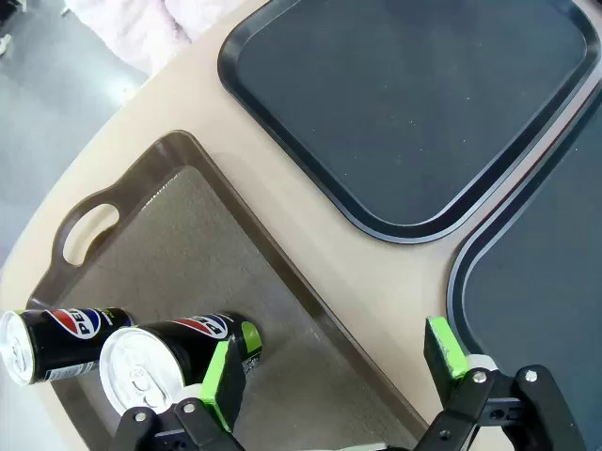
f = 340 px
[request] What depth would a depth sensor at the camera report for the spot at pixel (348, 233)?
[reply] 24.7 centimeters
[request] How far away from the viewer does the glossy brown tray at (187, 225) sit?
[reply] 26.8 centimeters
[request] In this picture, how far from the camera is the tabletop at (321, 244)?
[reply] 24.9 centimeters
